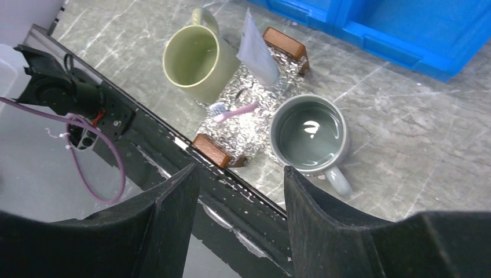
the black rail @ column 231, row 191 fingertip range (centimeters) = 27
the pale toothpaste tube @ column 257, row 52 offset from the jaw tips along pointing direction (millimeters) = 160
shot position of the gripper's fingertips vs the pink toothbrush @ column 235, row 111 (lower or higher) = lower
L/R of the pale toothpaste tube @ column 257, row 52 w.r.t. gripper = right
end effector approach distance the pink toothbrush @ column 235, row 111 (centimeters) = 16
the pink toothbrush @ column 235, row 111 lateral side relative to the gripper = left
